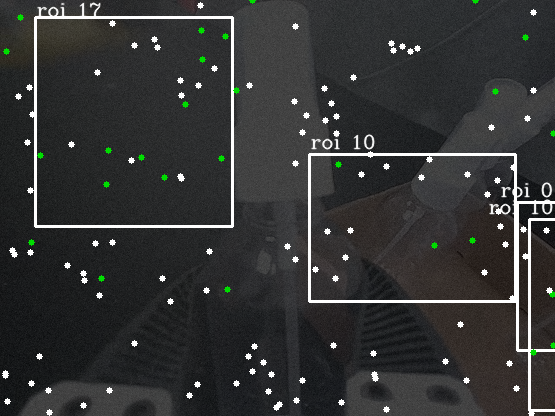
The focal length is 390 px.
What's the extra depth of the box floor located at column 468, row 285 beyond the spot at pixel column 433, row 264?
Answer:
0.08 meters.
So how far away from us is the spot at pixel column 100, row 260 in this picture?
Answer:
0.24 meters.
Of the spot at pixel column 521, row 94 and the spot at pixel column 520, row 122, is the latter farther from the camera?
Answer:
Yes.
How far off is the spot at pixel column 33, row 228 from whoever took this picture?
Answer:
0.25 meters.
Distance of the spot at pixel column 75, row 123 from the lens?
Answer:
0.34 meters.
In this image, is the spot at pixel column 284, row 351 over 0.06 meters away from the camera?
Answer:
Yes.
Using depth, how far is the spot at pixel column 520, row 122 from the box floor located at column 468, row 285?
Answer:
0.12 meters.
